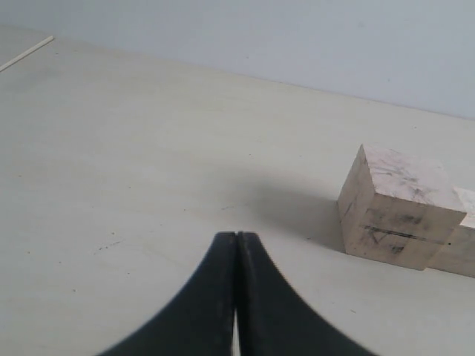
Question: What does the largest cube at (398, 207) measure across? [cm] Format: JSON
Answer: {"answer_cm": 10.8}

